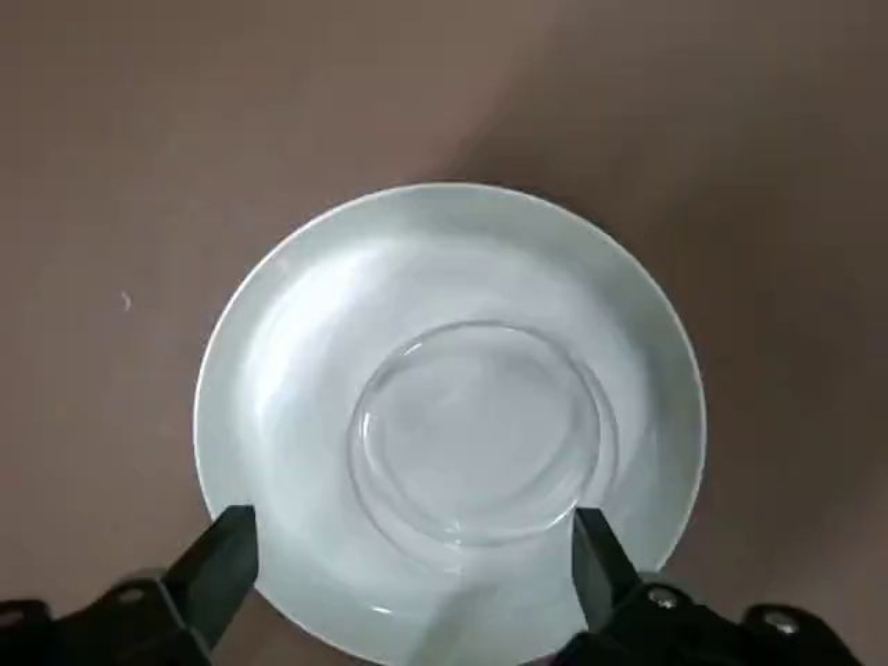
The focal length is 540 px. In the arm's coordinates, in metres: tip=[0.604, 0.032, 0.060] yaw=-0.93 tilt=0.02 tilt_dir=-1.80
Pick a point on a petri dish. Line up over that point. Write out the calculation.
Petri dish: at (480, 433)
Going straight down, the gripper lands at: (425, 451)
Gap right in the picture ≈ 0.021 m
Gap up in the picture ≈ 0.008 m
Picture right, in the arm's axes = (cos(yaw), sin(yaw)) = (cos(-0.93), sin(-0.93)) = (0.598, -0.802)
Picture up, in the arm's axes = (-sin(yaw), cos(yaw)) = (0.802, 0.598)
Move = gap right × picture right + gap up × picture up = 0.021 × (0.598, -0.802) + 0.008 × (0.802, 0.598) = (0.019, -0.012) m
Target = tip + move = (0.604, 0.032) + (0.019, -0.012) = (0.623, 0.020) m
Length of the move = √(0.019² + (-0.012)²) = 0.022 m
Lined up before the move (within 0.02 m)? 0.022 ≥ 0.02, so no
